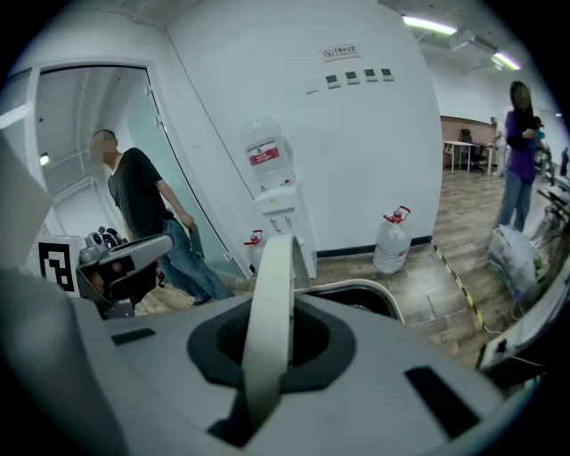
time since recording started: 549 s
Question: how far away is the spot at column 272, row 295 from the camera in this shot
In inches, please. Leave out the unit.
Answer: 3.2

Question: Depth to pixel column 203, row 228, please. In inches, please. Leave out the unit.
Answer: 42.3

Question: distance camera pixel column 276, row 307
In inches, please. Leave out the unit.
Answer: 2.9

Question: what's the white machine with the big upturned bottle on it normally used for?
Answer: it's a water dispenser, used for pouring out drinking water.

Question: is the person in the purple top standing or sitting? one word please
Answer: standing

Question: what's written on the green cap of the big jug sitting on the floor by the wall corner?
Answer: the cap on that jug is red, not green, and no writing can be made out on it.

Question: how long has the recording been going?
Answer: 549 seconds

